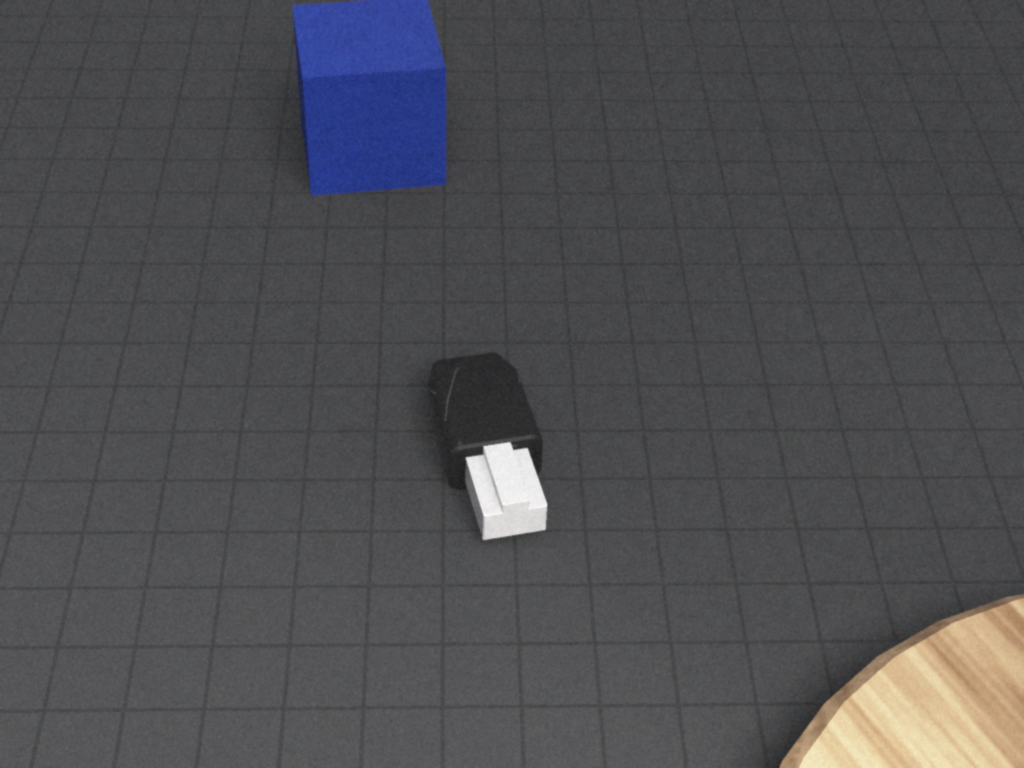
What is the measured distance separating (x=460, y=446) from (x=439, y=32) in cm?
16.5

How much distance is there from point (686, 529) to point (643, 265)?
0.254 feet

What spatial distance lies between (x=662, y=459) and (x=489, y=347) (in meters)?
0.046

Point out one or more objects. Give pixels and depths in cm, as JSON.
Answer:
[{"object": "plug", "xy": [488, 441], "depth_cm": 29.8}]

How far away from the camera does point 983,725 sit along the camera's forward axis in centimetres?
25.1

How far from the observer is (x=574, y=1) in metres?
0.438

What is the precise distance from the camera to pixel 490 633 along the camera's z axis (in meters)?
0.279

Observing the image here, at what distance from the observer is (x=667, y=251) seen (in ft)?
1.178

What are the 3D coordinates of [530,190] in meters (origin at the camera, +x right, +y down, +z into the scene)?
(0.004, -0.044, 0.375)

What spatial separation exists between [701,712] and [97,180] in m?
0.193

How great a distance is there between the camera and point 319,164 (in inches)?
14.39

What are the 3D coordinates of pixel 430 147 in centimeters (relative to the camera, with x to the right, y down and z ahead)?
(-1.8, -5.3, 36.8)

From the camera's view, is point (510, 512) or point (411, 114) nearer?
point (510, 512)

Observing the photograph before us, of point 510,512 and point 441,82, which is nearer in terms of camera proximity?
point 510,512

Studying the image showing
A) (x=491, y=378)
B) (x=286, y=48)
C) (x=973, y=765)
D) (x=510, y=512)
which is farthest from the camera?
(x=286, y=48)

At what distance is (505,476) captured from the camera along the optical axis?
0.956 ft

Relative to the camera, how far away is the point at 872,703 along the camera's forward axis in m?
0.253

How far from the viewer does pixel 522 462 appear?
297mm
